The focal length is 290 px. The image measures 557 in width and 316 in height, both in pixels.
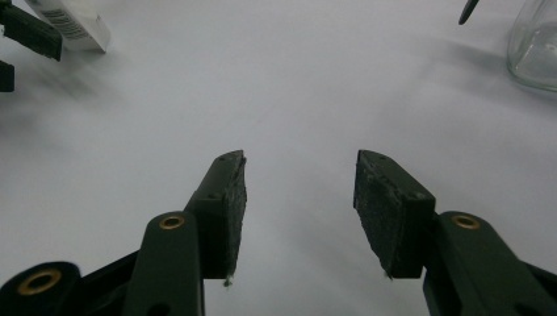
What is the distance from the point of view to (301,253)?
145 millimetres

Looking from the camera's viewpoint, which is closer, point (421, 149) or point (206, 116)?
point (421, 149)

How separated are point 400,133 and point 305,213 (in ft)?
0.25

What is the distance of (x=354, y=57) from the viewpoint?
21.4cm

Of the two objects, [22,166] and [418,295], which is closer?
[418,295]

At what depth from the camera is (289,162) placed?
0.17 m

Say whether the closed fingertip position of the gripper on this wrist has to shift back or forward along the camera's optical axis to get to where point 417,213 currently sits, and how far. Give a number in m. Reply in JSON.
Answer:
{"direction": "back", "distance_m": 0.042}

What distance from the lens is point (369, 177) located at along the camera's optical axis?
0.293ft

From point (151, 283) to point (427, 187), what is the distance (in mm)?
142

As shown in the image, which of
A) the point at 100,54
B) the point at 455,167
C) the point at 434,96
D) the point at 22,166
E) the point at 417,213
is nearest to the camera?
the point at 417,213

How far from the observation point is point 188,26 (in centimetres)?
28.1

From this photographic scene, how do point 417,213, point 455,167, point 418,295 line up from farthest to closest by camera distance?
1. point 455,167
2. point 418,295
3. point 417,213

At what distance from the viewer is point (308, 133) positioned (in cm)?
18.4

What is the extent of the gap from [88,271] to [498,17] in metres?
0.32

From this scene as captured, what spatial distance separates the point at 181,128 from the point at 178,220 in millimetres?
150

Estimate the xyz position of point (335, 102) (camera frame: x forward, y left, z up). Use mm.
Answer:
(194, -39, 38)

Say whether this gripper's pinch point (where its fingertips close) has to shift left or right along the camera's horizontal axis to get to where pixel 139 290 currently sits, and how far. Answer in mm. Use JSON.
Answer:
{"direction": "left", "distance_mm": 33}

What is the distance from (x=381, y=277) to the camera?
0.434 feet

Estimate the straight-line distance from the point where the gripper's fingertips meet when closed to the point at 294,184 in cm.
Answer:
5.5

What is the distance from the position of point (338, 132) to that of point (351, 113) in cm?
1.7

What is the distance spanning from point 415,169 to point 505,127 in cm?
5.8

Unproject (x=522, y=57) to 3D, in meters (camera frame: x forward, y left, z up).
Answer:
(0.185, -0.159, 0.065)

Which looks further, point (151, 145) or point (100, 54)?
point (100, 54)

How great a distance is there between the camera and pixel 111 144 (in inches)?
8.37

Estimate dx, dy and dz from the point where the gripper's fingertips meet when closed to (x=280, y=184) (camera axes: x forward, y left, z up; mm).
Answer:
(56, 7, -9)

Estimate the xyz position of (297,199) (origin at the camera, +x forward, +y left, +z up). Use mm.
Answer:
(161, -11, -24)

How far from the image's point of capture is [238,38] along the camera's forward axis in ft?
0.83
